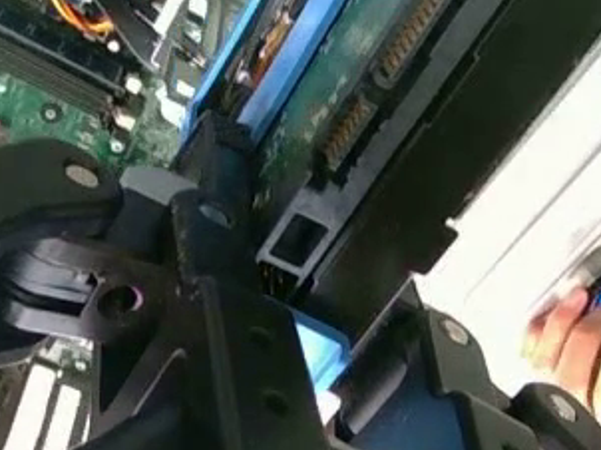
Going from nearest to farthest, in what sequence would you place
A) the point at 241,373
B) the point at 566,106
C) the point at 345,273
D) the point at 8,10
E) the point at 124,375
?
1. the point at 241,373
2. the point at 124,375
3. the point at 345,273
4. the point at 8,10
5. the point at 566,106

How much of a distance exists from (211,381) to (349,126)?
51 millimetres

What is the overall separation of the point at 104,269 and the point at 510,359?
18.52 inches

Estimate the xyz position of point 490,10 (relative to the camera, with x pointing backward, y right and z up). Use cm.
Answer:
(-10.8, 2.5, 2.8)

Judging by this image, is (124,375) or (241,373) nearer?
(241,373)

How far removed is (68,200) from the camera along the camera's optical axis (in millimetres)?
104

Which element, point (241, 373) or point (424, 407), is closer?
point (241, 373)

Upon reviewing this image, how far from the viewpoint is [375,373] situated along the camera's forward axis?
5.03 inches

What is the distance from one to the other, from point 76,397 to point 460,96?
1.426ft

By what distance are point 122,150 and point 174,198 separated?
1.027 feet

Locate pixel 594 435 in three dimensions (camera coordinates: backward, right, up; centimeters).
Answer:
(-11.7, 4.2, -3.1)

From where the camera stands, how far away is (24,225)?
0.311 feet

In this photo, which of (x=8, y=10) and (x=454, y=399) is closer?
(x=454, y=399)

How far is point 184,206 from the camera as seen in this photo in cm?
11.9

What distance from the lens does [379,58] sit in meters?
0.114

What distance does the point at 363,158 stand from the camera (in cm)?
11.8

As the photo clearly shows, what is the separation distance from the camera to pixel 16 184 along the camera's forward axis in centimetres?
9.9

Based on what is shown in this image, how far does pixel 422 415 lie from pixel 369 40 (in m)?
0.054

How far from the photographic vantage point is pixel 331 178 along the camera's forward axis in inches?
4.73

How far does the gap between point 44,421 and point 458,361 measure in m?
0.402

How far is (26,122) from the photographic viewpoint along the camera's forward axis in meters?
0.412

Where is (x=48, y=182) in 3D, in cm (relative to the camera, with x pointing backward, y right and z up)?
(-10.3, -3.4, 0.6)

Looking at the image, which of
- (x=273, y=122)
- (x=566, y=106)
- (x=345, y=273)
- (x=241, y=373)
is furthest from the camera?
(x=566, y=106)
